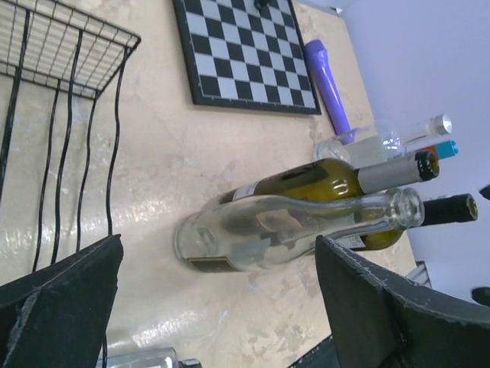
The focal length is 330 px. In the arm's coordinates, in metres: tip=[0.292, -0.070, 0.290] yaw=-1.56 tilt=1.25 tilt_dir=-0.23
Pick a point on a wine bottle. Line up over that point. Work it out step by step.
Wine bottle: pixel (454, 208)
Spot straight below the gripper: (73, 274)
Error right in the image: about 0.300 m
Error up in the image: about 0.066 m
Image right, in the arm's axes = (cos(yaw), sin(yaw)) = (cos(-1.56), sin(-1.56)) = (0.011, -1.000)
Image up, in the arm's axes = (-sin(yaw), cos(yaw)) = (1.000, 0.011)
Move = error right * image right + error up * image up = 0.300 * (0.011, -1.000) + 0.066 * (1.000, 0.011) = (0.069, -0.299) m
Target = tip + move = (0.292, -0.070) + (0.069, -0.299) = (0.361, -0.369) m
Length of the move = sqrt(0.069^2 + (-0.299)^2) = 0.307 m
Lined up to begin with (within 0.02 m)? 0.307 >= 0.02, so no
